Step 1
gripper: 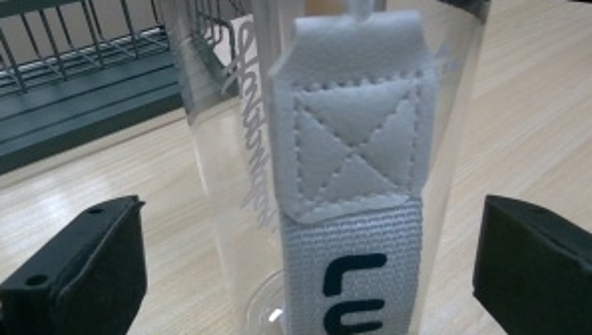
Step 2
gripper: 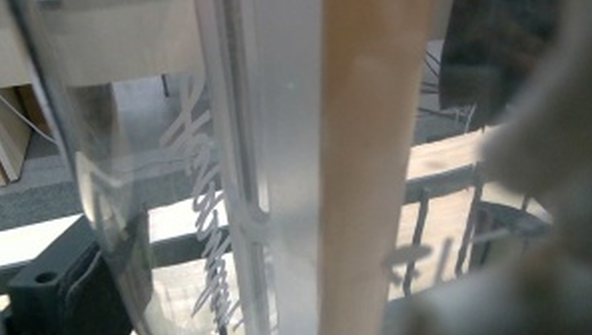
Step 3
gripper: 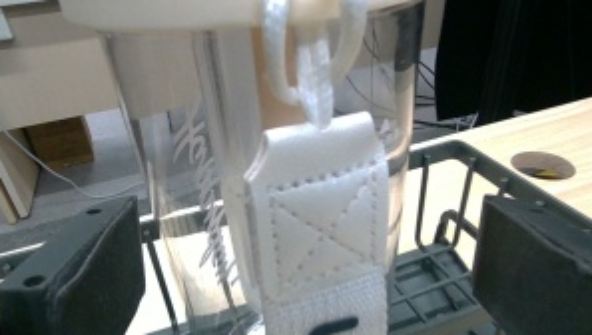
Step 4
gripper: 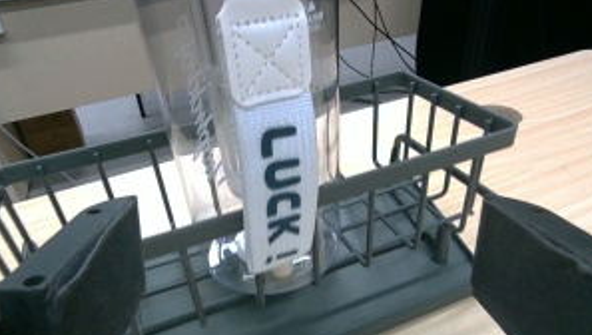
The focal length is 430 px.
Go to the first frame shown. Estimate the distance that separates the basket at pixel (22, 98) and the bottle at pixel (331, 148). It's about 33.7 centimetres.
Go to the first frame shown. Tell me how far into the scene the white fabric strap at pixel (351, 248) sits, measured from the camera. It's roughly 7.9 centimetres from the lens.
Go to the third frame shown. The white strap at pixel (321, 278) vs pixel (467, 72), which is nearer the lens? The white strap at pixel (321, 278) is nearer.
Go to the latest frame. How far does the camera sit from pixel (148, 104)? That's 226.8 centimetres.
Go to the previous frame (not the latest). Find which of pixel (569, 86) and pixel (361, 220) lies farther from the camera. Pixel (569, 86) is farther.
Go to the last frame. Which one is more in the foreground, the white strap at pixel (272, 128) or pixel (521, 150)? That would be the white strap at pixel (272, 128).
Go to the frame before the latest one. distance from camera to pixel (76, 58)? 131.2 centimetres or so.
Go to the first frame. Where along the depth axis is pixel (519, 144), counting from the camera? 28.9 centimetres, roughly.
